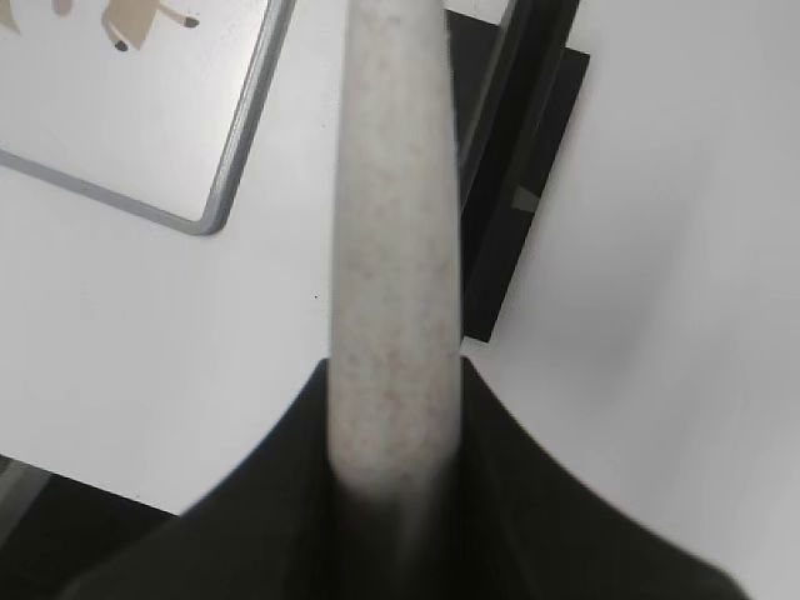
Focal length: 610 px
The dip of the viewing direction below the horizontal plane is 78 deg.
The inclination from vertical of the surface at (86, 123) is 89 deg.
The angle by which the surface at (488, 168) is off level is 10 deg.
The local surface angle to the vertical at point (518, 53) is 76 deg.
